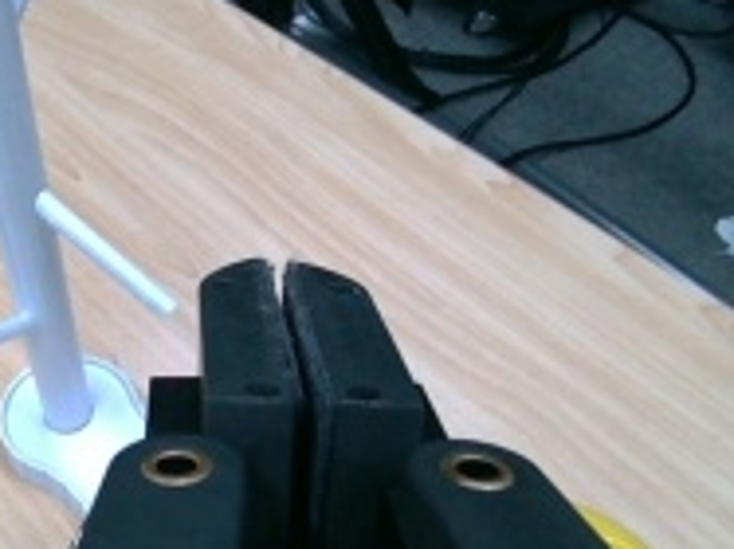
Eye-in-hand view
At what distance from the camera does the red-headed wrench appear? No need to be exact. No red-headed wrench in this image
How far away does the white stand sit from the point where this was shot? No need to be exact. Around 219 mm
